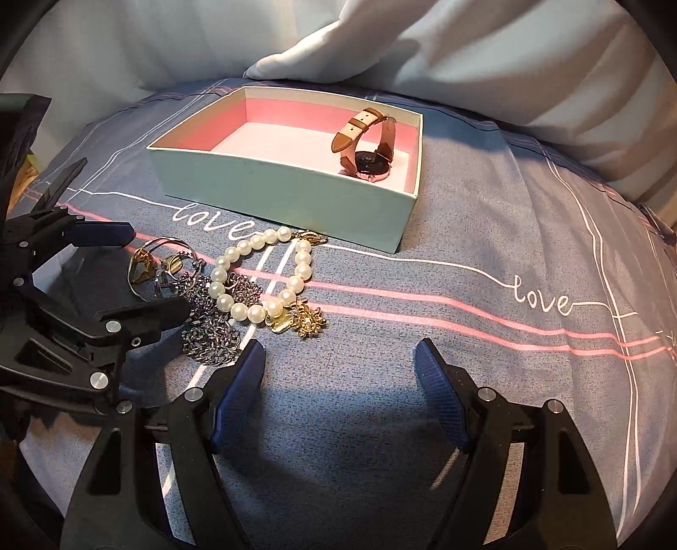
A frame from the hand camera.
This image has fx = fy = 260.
pixel (389, 222) distance from lens ... 148 mm
pixel (524, 328) distance from lens ... 137 mm
pixel (279, 94) distance from lens ... 231 mm
pixel (254, 466) distance from lens ... 86 mm
pixel (271, 480) distance from lens ... 83 mm
pixel (427, 411) distance from lens ... 106 mm
pixel (513, 88) distance to camera ... 227 mm
d(pixel (279, 94), pixel (254, 466)) ... 314 mm
